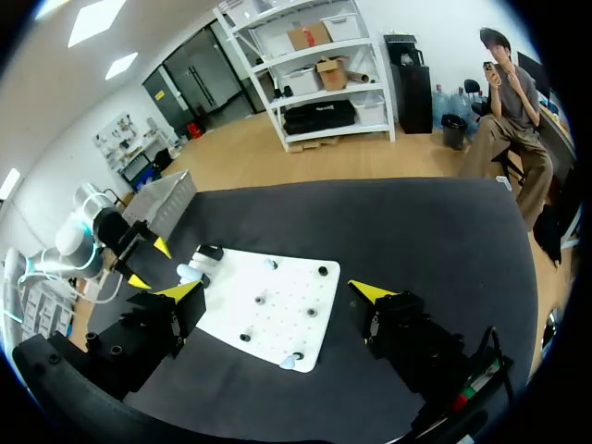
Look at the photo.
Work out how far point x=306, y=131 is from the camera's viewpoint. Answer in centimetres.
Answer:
~191.6 centimetres.
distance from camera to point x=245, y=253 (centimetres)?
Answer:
~34.4 centimetres.
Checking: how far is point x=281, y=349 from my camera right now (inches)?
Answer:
~8.4 inches.
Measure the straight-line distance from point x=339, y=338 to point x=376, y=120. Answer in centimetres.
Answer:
~188.5 centimetres.
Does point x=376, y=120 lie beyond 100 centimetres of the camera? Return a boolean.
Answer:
True
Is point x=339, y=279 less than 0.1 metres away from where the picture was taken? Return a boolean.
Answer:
False
